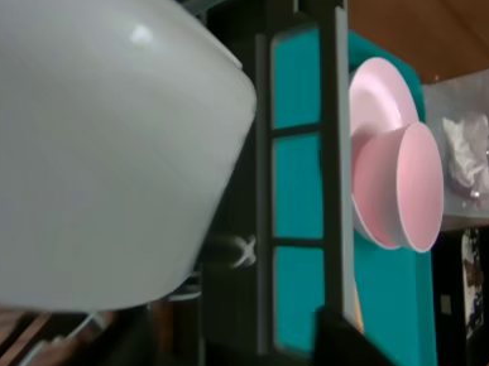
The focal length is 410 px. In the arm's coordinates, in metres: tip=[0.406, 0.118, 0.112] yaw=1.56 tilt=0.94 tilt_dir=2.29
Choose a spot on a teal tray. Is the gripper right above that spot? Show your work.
Teal tray: pixel (392, 271)
Where the gripper would land: (36, 273)
Error right in the picture ≈ 0.373 m
Error up in the picture ≈ -0.029 m
Picture right, in the arm's axes = (cos(yaw), sin(yaw)) = (cos(1.56), sin(1.56)) = (0.011, 1.000)
Picture up, in the arm's axes = (-sin(yaw), cos(yaw)) = (-1.000, 0.011)
Move = error right · picture right + error up · picture up = 0.373 · (0.011, 1.000) + (-0.029) · (-1.000, 0.011) = (0.033, 0.373) m
New position = tip + move = (0.406, 0.118) + (0.033, 0.373) = (0.439, 0.491) m
Length of the move = √(0.033² + 0.373²) = 0.374 m
Lined up (within 0.02 m)? 0.374 ≥ 0.02, so no
